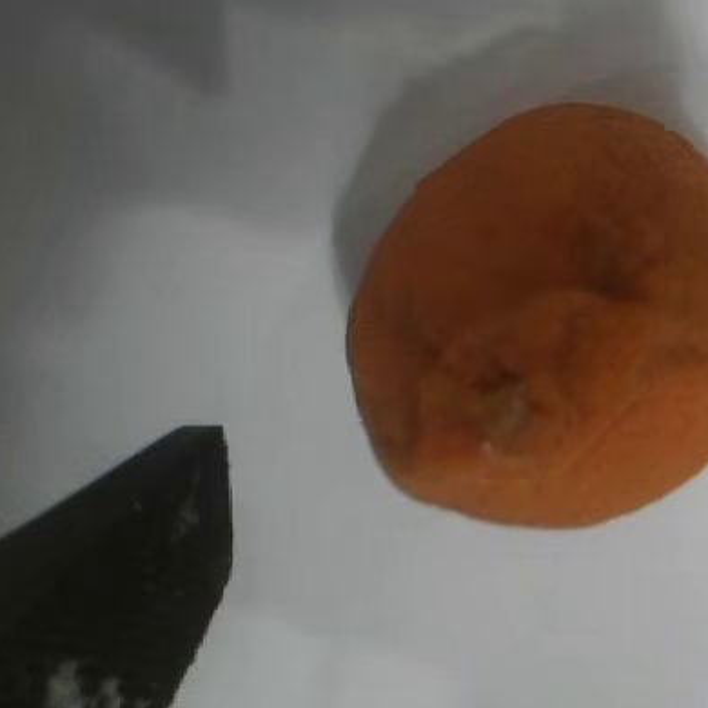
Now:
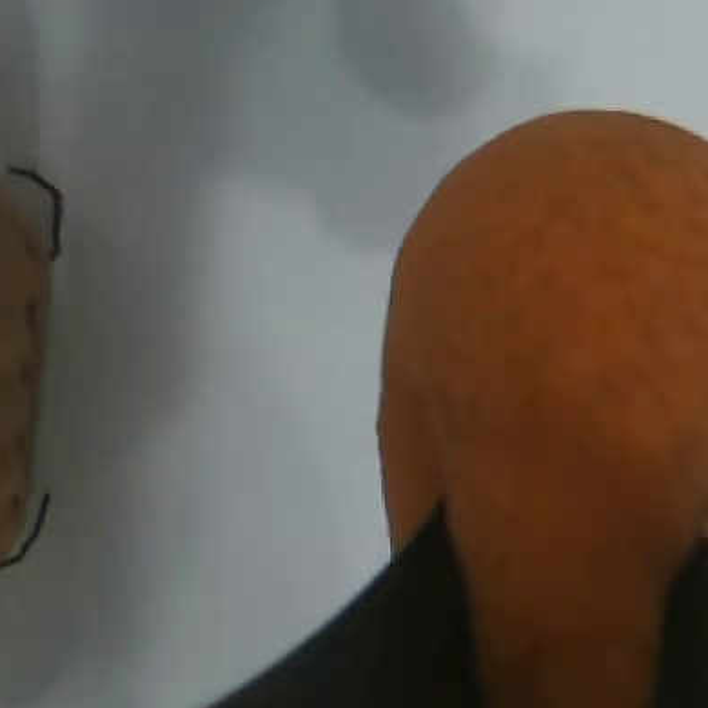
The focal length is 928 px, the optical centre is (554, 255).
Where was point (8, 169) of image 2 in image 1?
out of view
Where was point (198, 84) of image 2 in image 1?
out of view
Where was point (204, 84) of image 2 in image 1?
out of view
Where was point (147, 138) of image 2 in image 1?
out of view
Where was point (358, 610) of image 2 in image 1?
on the gripper
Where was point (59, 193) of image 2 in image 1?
out of view
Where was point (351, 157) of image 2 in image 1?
out of view
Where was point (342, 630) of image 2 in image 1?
on the gripper
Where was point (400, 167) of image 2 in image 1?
out of view
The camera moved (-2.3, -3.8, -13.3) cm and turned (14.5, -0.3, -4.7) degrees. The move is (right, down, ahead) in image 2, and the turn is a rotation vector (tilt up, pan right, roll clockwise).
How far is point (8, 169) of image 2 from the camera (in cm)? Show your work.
Same point in image 1: out of view, so can't triangulate
Depth ≈ 36.5 cm
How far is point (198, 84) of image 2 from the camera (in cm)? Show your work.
Same point in image 1: out of view, so can't triangulate
Depth ≈ 36.2 cm
